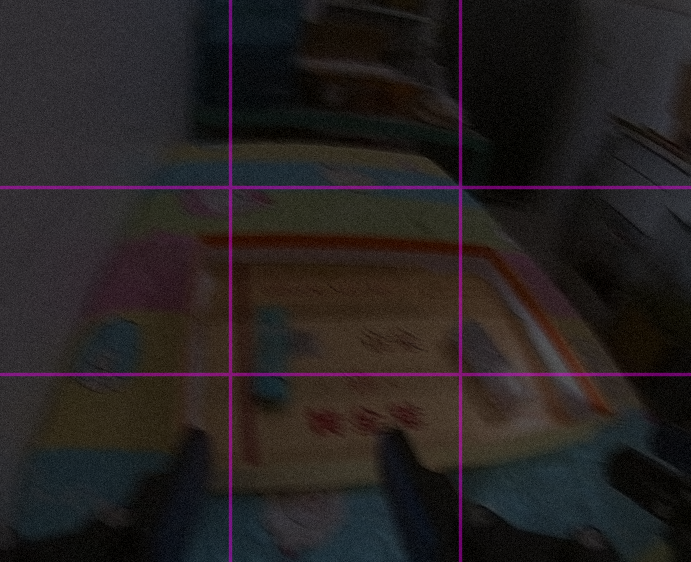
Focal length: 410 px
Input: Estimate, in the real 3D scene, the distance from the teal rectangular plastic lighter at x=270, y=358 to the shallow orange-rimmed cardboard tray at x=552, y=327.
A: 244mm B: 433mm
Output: A: 244mm
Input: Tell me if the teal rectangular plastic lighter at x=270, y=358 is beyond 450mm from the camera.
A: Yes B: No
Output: B: No
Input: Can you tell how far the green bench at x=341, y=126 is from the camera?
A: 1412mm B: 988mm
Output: B: 988mm
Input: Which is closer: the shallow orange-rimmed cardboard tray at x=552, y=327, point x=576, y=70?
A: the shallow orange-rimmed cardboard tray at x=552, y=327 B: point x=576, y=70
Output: A: the shallow orange-rimmed cardboard tray at x=552, y=327
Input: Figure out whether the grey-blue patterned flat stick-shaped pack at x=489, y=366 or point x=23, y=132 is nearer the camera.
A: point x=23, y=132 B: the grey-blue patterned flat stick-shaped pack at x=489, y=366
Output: A: point x=23, y=132
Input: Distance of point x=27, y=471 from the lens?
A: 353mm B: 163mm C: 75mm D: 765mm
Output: B: 163mm
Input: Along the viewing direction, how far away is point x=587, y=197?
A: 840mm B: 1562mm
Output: B: 1562mm
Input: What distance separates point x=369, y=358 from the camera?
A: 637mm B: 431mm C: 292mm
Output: C: 292mm
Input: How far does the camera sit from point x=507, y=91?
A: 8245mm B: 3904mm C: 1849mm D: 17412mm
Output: C: 1849mm
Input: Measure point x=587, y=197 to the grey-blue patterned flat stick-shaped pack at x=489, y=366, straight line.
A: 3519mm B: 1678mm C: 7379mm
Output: B: 1678mm
